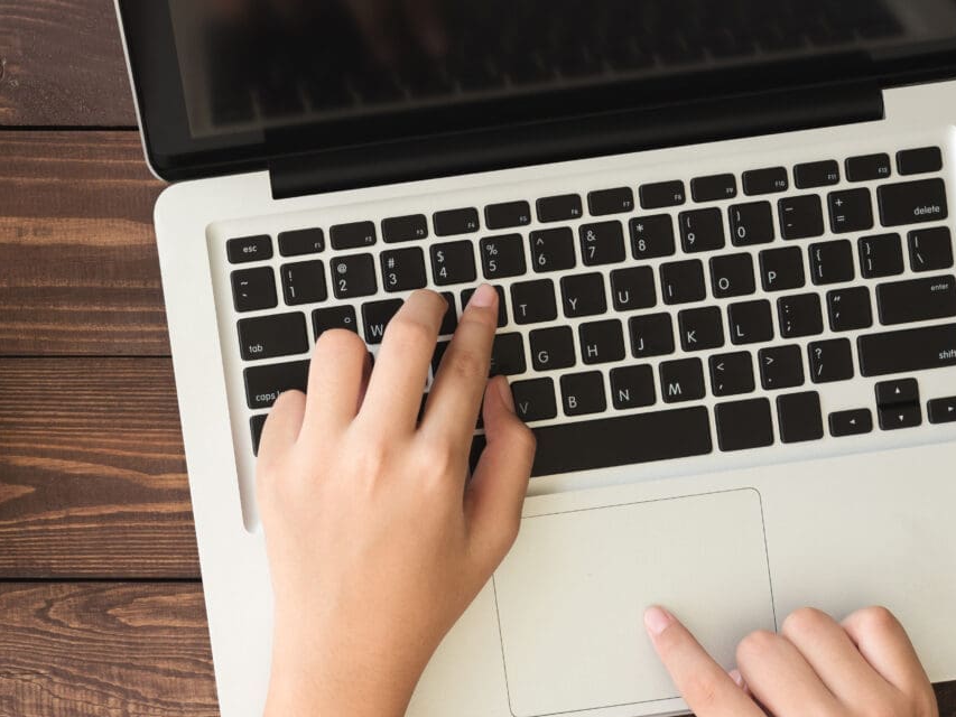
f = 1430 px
- At what distance from the camera does the laptop keyboard seen at <649, 307> appear? Tell me briefly.
- Roughly 54.1 cm from the viewpoint.
- I'd like the distance from the camera to the laptop key seen at <622, 440>. Tell me briefly.
- 54.2 cm.
- So how far away from us is point <168, 131> in this picture? Tell me briefly.
- Its depth is about 52.5 cm.
- Estimate depth: point <945, 461>. Tell me briefly.
- It's about 54.4 cm away.
- Tell me how far into the scene point <827, 621> sits, measured from the camera. Tell me briefly.
- That's 54.4 cm.
- Give the depth of point <161, 145> relative to the camera. Tell me briefly.
- About 52.7 cm from the camera.
- Distance from the laptop keyboard seen at <649, 307> to the laptop key seen at <622, 440>? Tell me briefly.
- Around 5.2 cm, point to point.
